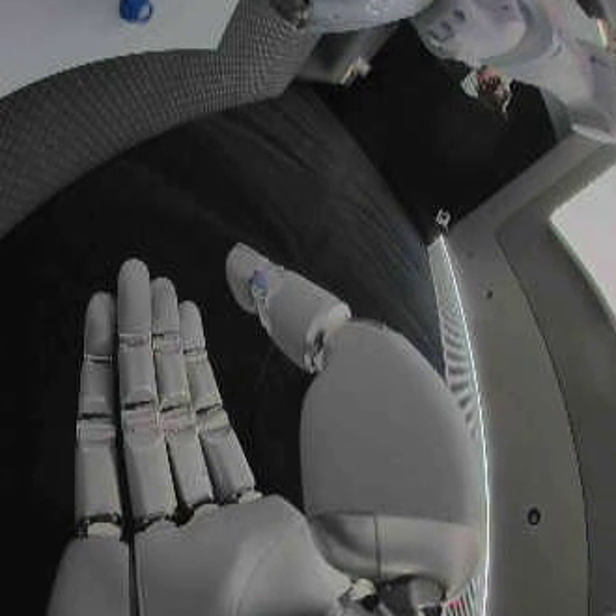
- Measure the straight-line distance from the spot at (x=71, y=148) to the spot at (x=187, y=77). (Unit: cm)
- about 16.1 cm
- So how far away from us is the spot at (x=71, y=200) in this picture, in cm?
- about 15.9 cm
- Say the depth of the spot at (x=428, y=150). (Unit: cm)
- about 219.5 cm
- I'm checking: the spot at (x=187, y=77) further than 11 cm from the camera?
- yes
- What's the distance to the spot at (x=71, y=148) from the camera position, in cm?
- about 13.8 cm
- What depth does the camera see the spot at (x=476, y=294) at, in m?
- about 2.006 m
